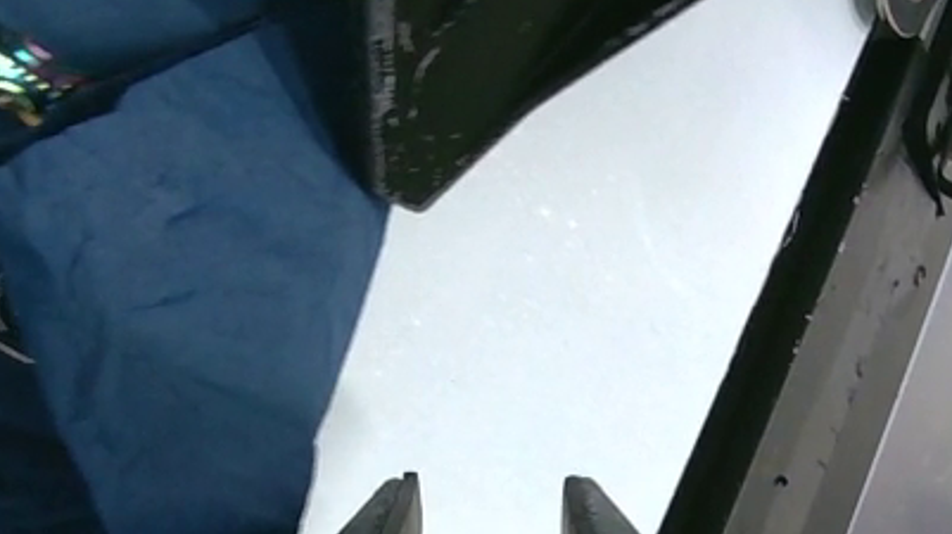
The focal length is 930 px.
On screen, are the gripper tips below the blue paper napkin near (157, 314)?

yes

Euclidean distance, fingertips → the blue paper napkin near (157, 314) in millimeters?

approximately 57 millimeters

